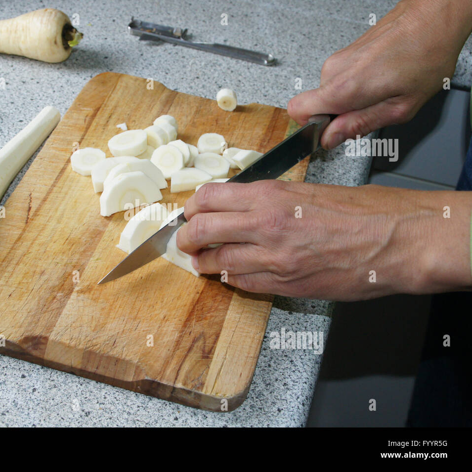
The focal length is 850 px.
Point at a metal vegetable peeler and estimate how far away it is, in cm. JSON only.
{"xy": [196, 45], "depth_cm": 90.8}
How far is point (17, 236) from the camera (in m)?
0.68
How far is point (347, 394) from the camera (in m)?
0.88
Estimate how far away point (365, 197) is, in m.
0.60
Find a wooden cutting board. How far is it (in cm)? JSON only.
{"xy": [80, 250], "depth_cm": 67.3}
